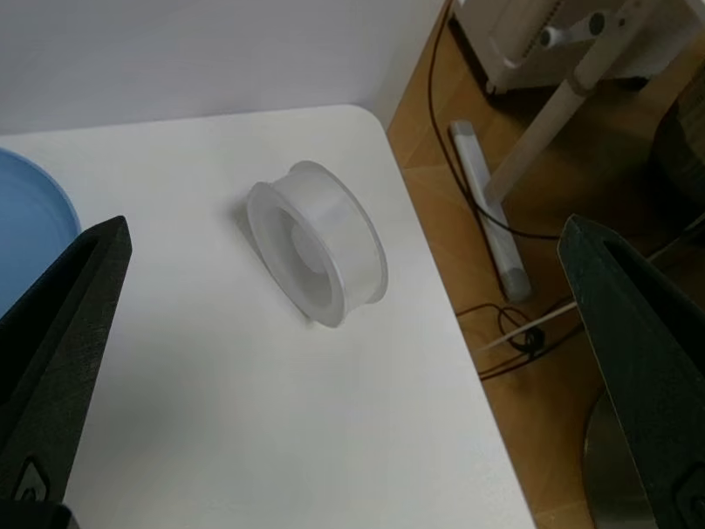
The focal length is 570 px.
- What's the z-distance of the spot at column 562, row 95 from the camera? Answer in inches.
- Maybe 41.9 inches.
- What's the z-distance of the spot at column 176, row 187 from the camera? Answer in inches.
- Maybe 17.4 inches.
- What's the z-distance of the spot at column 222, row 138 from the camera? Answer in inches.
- Maybe 18.7 inches.
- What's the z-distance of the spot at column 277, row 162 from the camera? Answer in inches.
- Maybe 18.8 inches.
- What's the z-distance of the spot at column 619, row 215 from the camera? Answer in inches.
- Maybe 58.2 inches.
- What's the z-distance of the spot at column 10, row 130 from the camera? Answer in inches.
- Maybe 16.6 inches.
